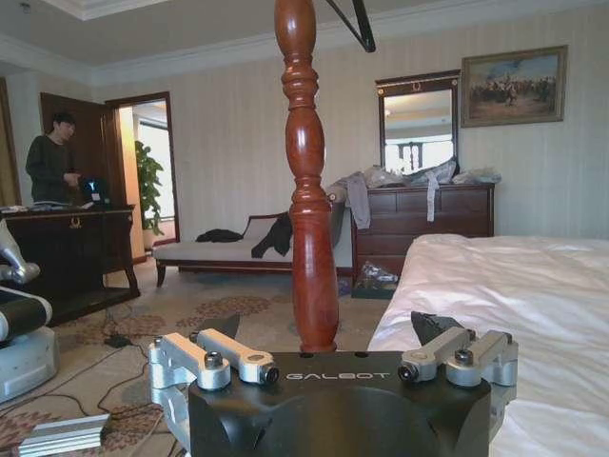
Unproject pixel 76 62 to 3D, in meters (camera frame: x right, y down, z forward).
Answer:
(-2.665, -1.978, 4.316)

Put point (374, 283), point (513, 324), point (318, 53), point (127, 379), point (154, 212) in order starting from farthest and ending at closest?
1. point (154, 212)
2. point (318, 53)
3. point (374, 283)
4. point (127, 379)
5. point (513, 324)

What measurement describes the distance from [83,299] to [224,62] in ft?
9.02

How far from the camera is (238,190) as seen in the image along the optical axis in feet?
13.63

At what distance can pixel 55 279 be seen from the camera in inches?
103.42

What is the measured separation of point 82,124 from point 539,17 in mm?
4679

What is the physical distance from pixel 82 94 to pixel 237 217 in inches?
96.09

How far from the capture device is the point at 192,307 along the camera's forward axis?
9.726ft

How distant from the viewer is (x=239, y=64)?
3.98 meters

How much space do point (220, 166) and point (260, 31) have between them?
143.6 cm

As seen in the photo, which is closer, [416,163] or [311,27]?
[311,27]

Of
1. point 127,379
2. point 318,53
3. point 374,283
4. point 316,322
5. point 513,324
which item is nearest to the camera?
point 513,324

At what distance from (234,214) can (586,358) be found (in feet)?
12.80

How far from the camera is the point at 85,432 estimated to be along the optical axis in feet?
4.30

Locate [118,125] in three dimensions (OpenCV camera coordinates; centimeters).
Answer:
(-233.2, -133.7, 463.2)

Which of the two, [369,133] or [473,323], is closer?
[473,323]

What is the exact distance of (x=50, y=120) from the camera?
3980mm

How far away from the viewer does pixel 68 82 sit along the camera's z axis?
4.26 meters

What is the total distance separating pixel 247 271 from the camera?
351.5 cm

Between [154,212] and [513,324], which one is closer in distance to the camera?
[513,324]

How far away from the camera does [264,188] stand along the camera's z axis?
4059 mm

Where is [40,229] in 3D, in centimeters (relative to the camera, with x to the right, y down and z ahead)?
(-176.2, -1.9, 246.5)

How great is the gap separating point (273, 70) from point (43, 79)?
2.48 metres
